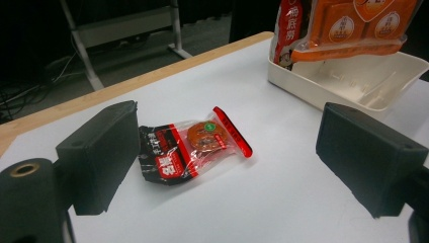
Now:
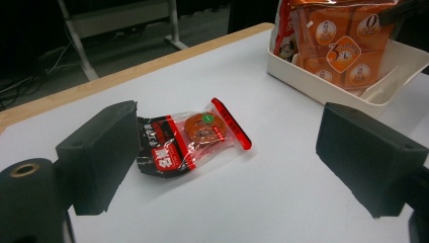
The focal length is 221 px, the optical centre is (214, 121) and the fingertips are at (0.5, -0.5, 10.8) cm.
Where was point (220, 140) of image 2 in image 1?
[221, 148]
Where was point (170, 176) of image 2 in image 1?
[173, 183]
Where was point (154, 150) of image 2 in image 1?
[158, 158]
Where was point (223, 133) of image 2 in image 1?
[224, 141]
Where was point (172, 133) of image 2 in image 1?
[175, 141]
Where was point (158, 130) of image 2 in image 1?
[161, 138]
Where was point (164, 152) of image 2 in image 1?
[167, 160]
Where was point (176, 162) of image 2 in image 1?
[179, 170]
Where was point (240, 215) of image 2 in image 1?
[241, 221]
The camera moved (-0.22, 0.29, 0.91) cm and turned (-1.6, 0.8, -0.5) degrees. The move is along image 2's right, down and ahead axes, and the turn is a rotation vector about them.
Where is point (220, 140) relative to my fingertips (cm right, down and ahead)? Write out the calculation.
In image 1: (221, 148)
Lens distortion: small
With the camera's turn undone = (221, 148) rotated by (1.6, -0.8, 0.5) degrees = (218, 142)
Disparity in x = 218 - 220 = -2 px, too small to triangulate
Depth ~ 30.4 cm
Right of the camera = (x - centre x) * depth / focal length = (220 - 214) * 30.4 / 221 = 0.8 cm
Down from the camera = (y - centre y) * depth / focal length = (140 - 121) * 30.4 / 221 = 2.6 cm
Offset = (right, down, depth) - fingertips = (0.8, 2.6, 30.4) - (0.5, -0.5, 10.8) = (0.3, 3.1, 19.6) cm
Between the fingers? no
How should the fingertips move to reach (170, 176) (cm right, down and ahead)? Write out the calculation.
In image 1: (173, 183)
Lens distortion: small
With the camera's turn undone = (173, 183) rotated by (1.6, -0.8, 0.5) degrees = (170, 176)
Disparity in x = 170 - 170 = 0 px, too small to triangulate
Depth ~ 26.7 cm
Right of the camera = (x - centre x) * depth / focal length = (170 - 214) * 26.7 / 221 = -5.3 cm
Down from the camera = (y - centre y) * depth / focal length = (176 - 121) * 26.7 / 221 = 6.6 cm
Offset = (right, down, depth) - fingertips = (-5.3, 6.6, 26.7) - (0.5, -0.5, 10.8) = (-5.8, 7.1, 15.9) cm
Between the fingers? no
